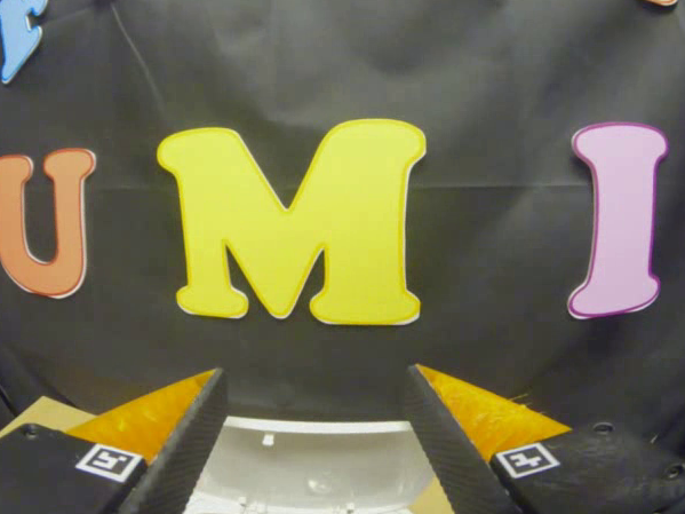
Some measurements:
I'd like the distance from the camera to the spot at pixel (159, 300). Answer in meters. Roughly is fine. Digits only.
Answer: 0.50
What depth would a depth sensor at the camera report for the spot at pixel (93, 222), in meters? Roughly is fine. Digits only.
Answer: 0.47
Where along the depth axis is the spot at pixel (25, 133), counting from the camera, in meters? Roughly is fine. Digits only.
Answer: 0.44
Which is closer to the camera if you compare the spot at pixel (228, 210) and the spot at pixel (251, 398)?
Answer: spot at pixel (228, 210)
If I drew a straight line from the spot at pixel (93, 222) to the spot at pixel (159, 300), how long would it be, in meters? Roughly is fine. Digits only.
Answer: 0.18
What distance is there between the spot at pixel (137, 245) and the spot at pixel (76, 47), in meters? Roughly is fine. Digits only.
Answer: 0.42
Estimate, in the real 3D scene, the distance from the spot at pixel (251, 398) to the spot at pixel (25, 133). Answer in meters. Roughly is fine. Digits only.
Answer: 0.67
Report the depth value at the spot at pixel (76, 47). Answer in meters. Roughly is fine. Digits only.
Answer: 0.40
